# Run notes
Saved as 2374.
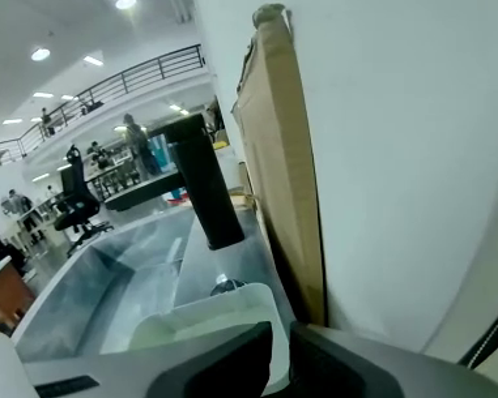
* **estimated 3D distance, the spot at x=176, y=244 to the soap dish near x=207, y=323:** 36.0 cm
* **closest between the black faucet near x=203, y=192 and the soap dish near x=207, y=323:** the soap dish
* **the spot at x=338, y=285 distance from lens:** 11.5 cm
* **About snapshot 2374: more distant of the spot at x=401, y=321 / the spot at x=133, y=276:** the spot at x=133, y=276
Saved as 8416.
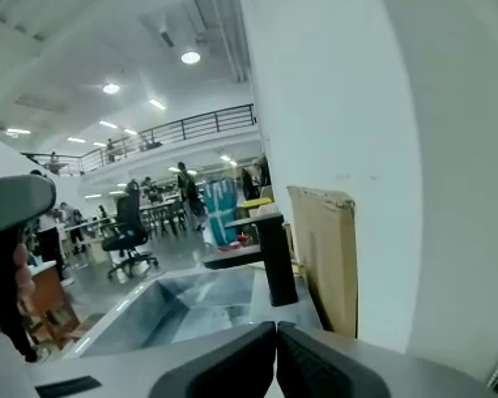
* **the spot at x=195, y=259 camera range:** 250.5 cm
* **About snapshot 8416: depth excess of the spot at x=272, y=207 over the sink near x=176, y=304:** 177.4 cm
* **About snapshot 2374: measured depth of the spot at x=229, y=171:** 129.6 cm
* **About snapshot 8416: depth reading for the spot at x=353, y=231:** 18.0 cm
